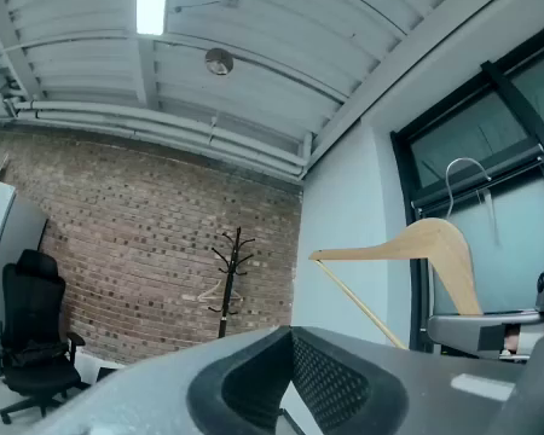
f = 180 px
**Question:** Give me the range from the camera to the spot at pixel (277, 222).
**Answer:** approx. 1.936 m

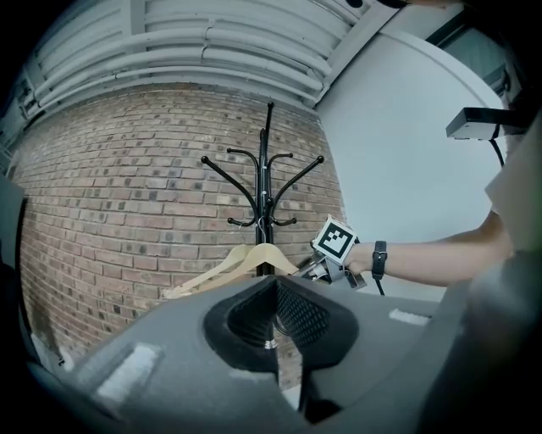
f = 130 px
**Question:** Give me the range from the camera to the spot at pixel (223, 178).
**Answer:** approx. 0.573 m

